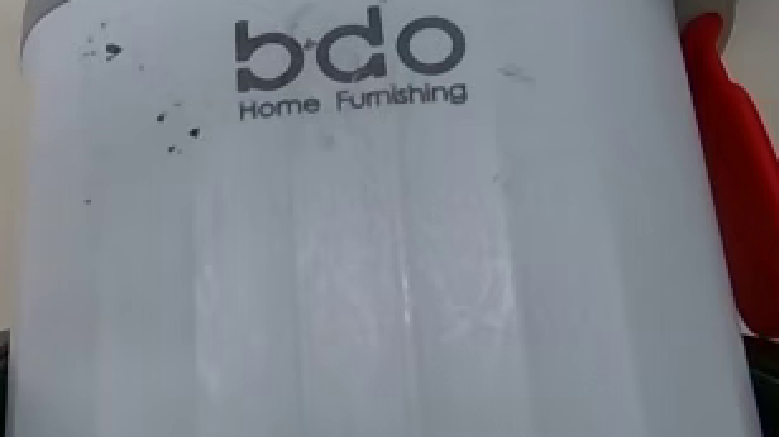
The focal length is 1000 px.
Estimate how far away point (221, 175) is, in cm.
8.3
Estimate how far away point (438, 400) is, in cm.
7.3
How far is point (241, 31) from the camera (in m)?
0.089
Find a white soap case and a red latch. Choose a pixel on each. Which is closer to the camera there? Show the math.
White soap case: at (390, 433), depth ≈ 7.3 cm
Red latch: at (739, 193), depth ≈ 9.8 cm
Comparison: 7.3 < 9.8
Closer to the camera: white soap case
